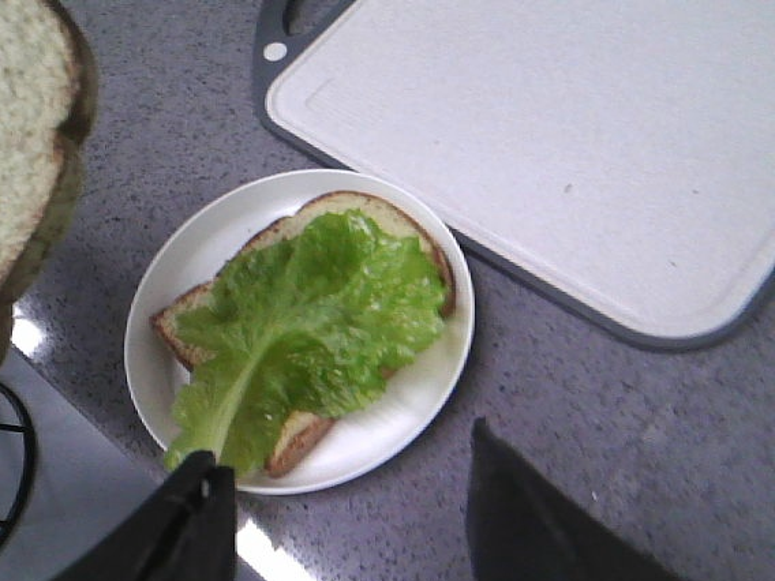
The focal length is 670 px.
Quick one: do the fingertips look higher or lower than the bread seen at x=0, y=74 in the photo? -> lower
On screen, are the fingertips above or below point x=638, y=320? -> below
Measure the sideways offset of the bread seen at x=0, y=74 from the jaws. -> left by 3.9 in
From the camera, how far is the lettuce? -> approximately 12.4 in
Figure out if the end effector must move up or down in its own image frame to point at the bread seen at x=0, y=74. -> up
